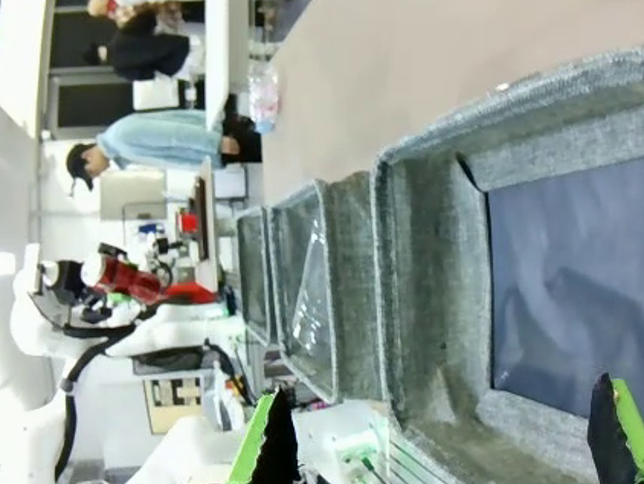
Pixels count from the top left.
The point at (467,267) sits 42.4 cm from the camera.
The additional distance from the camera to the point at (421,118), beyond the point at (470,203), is 8.2 cm.
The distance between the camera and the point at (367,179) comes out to 52.4 cm.
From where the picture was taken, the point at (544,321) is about 34.8 cm away.
